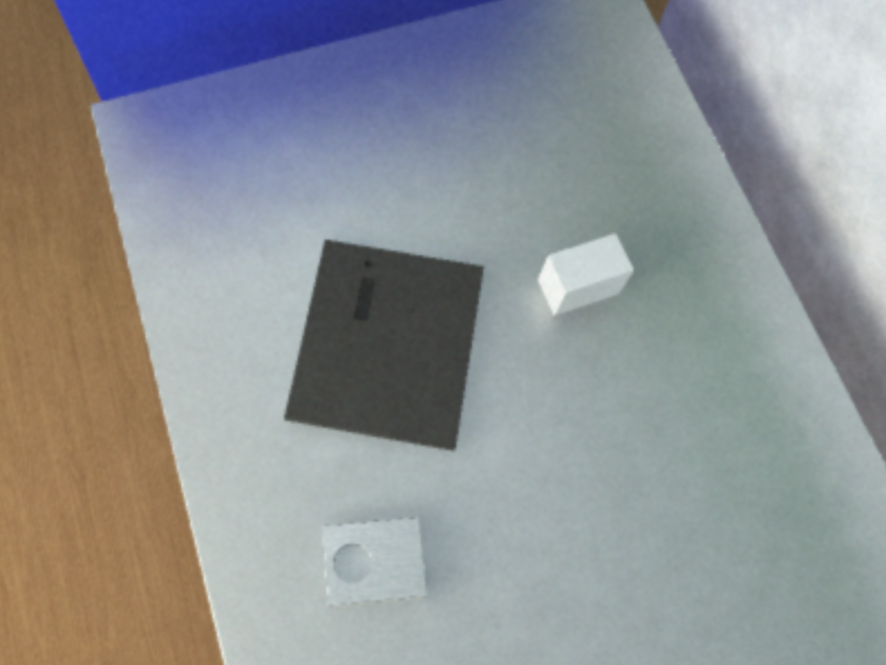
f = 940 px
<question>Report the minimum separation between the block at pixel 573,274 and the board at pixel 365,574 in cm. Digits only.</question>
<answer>24.9</answer>
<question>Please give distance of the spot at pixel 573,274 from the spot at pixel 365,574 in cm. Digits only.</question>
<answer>34.2</answer>
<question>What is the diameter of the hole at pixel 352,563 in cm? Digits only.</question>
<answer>3.5</answer>
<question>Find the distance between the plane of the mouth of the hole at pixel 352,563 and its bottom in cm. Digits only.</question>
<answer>1.2</answer>
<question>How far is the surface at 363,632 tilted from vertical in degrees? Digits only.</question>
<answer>90</answer>
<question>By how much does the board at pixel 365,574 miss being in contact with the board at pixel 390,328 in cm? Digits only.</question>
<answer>7.1</answer>
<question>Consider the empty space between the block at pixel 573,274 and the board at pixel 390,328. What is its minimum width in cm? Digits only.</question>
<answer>5.7</answer>
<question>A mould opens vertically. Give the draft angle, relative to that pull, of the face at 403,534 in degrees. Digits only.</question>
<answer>90</answer>
